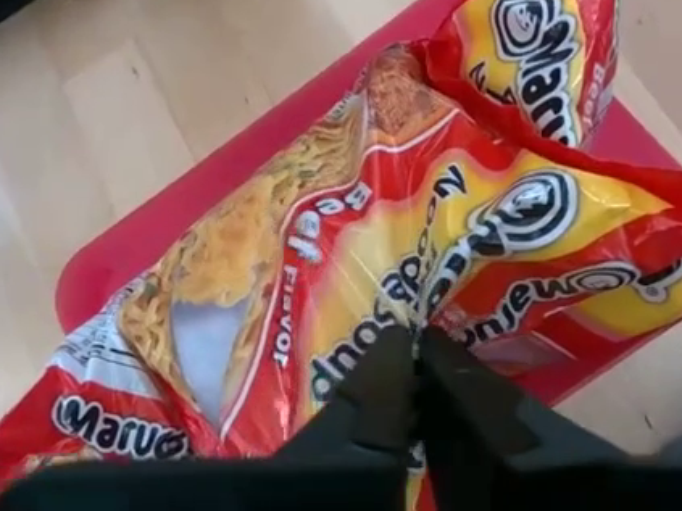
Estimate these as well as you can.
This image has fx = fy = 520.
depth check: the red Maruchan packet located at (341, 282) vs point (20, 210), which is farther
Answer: That's point (20, 210).
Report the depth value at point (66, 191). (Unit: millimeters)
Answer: Somewhere near 273 mm.
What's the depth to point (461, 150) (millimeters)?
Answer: Somewhere near 116 mm.
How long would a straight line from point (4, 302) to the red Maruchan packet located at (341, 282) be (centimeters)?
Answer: Looks like 22.7 cm.
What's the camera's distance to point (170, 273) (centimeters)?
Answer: It's 14.5 cm away.
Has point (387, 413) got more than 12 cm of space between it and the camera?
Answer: No.
